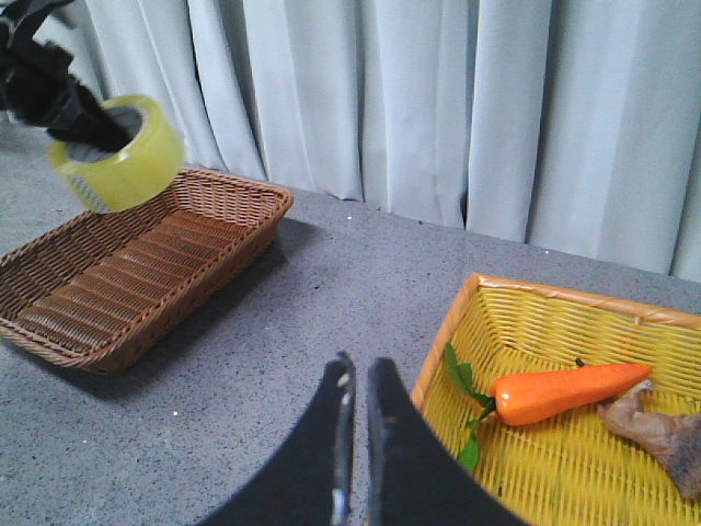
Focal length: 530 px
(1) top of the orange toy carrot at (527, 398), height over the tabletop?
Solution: 1.9 inches
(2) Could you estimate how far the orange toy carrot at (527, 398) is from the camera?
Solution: 17.2 inches
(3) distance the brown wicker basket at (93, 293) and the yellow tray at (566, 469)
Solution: 21.2 inches
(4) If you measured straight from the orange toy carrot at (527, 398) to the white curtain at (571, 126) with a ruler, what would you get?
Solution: 12.5 inches
